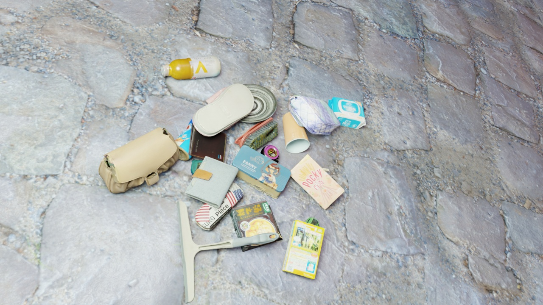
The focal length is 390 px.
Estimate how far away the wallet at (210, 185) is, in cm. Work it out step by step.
Edges: (222, 162), (202, 202)
Actual size ≈ 12.2 cm
Apparent size = √((222 − 202)² + (202 − 162)²) = 45 px
Distance from the camera = focal length × actual size ÷ apparent size = 390 × 12.2 ÷ 45 = 105.7 cm
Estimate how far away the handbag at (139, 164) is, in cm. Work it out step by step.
Edges: (104, 182), (177, 145)
Actual size ≈ 20.9 cm
Apparent size = √((177 − 104)² + (182 − 145)²) = 82 px
Distance from the camera = focal length × actual size ÷ apparent size = 390 × 20.9 ÷ 82 = 99.4 cm
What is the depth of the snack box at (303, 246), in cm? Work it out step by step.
Edges: (310, 223), (297, 274)
Actual size ≈ 14.4 cm
Apparent size = √((310 − 297)² + (274 − 223)²) = 53 px
Distance from the camera = focal length × actual size ÷ apparent size = 390 × 14.4 ÷ 53 = 106.0 cm
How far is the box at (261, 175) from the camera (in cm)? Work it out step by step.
Edges: (234, 157), (285, 186)
Actual size ≈ 17.2 cm
Apparent size = √((285 − 234)² + (186 − 157)²) = 59 px
Distance from the camera = focal length × actual size ÷ apparent size = 390 × 17.2 ÷ 59 = 113.7 cm
